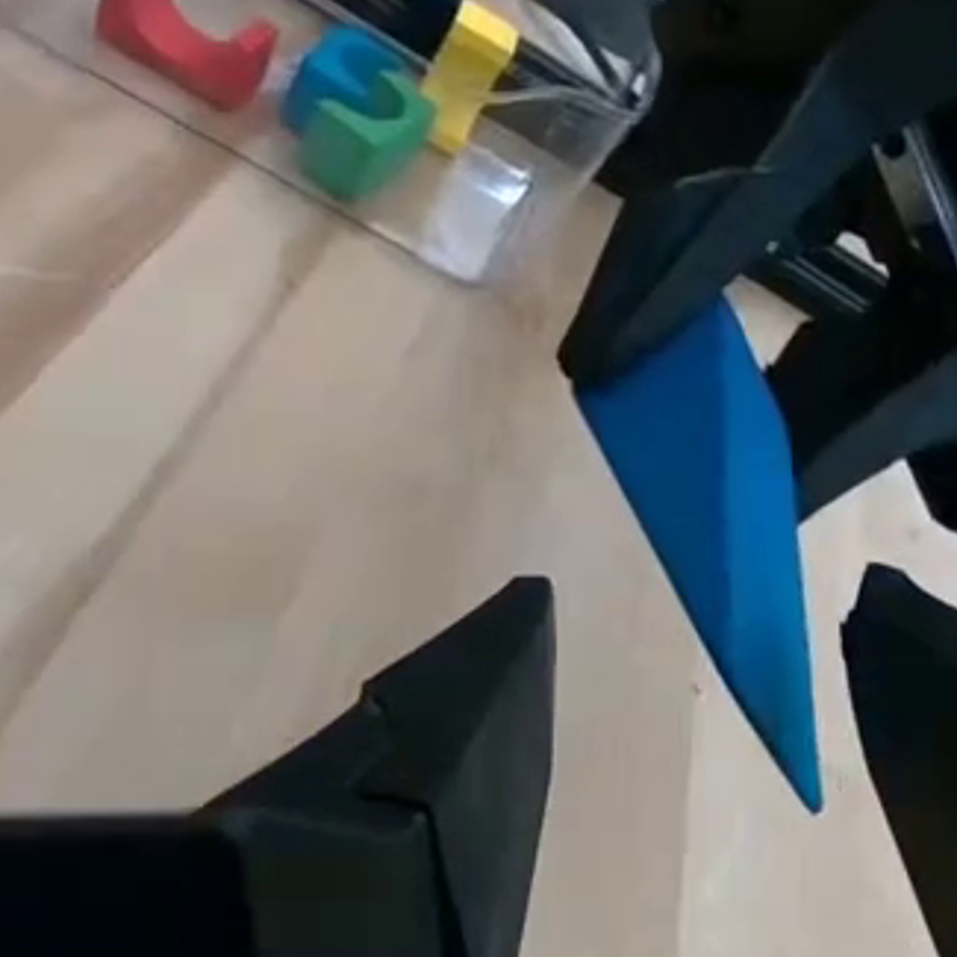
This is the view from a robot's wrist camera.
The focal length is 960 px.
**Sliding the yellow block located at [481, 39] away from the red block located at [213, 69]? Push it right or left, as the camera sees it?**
right

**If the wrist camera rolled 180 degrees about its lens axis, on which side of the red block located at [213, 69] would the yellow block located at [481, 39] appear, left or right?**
left

